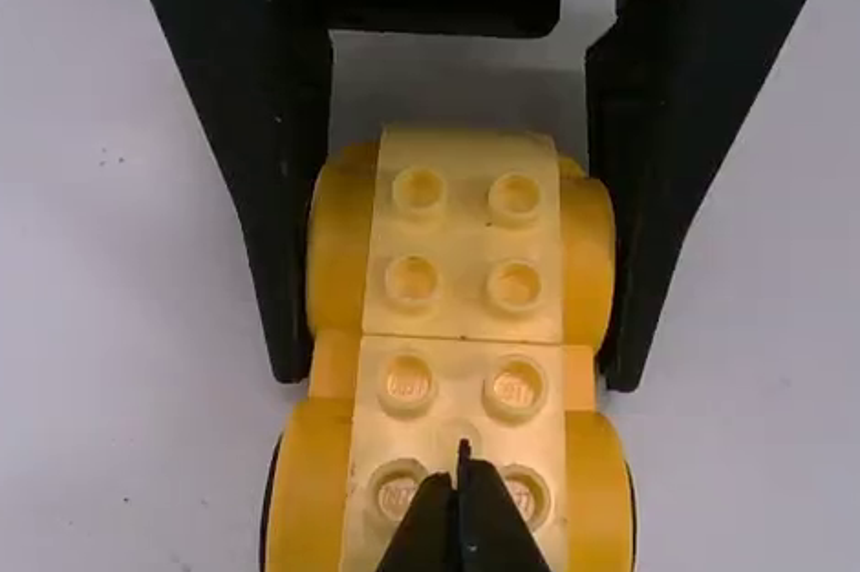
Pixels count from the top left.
gripper advance to level with the light yellow studded bricks @ (471, 304)	28 mm.
lateral and vertical fingertip move to the light yellow studded bricks @ (471, 304)	Right 2 mm, up 14 mm.
